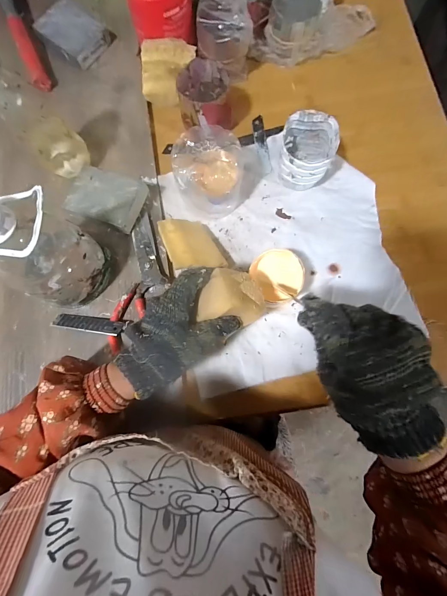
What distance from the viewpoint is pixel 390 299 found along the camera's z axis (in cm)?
37.4

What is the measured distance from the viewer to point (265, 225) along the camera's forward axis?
0.405 m

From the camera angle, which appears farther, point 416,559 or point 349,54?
point 349,54

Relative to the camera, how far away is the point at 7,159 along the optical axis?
0.421 metres

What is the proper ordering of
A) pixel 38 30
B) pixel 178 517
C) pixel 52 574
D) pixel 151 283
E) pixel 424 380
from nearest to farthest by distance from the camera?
pixel 52 574, pixel 178 517, pixel 424 380, pixel 151 283, pixel 38 30

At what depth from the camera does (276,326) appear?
375 millimetres

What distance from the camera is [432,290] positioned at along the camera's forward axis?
0.383 meters

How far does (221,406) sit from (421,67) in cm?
56.0

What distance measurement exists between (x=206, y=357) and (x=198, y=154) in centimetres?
25.0

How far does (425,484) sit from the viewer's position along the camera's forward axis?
0.212 m

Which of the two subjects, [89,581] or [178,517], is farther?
[178,517]

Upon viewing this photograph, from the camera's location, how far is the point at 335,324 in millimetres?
222

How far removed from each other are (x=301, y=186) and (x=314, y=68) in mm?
201

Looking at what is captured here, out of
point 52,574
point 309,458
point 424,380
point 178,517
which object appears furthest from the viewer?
point 309,458

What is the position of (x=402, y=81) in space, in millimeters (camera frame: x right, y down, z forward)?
(260, -316, 420)

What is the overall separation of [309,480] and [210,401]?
1.024 meters

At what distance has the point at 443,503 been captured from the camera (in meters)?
0.209

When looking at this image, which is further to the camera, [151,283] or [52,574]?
[151,283]

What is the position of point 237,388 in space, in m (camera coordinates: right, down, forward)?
(0.018, 0.116, 0.369)

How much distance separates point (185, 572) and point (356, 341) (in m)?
0.175

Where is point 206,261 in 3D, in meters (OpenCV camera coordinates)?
(-0.021, -0.044, 0.352)

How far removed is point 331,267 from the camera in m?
0.387

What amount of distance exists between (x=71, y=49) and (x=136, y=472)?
56.6cm
